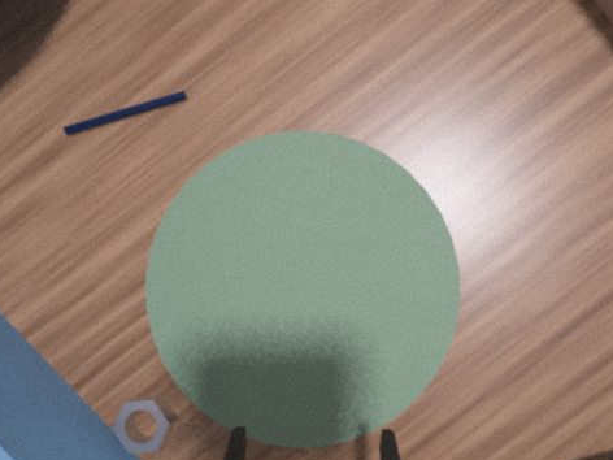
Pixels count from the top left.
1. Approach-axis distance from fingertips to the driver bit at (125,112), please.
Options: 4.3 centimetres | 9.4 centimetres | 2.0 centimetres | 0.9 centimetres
9.4 centimetres
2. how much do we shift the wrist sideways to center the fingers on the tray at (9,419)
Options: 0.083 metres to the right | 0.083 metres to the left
0.083 metres to the left
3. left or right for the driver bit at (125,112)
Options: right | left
left
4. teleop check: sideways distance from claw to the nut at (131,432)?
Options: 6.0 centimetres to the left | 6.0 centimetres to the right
6.0 centimetres to the left
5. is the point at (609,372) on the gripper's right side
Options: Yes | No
Yes
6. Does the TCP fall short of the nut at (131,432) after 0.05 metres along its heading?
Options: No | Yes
No
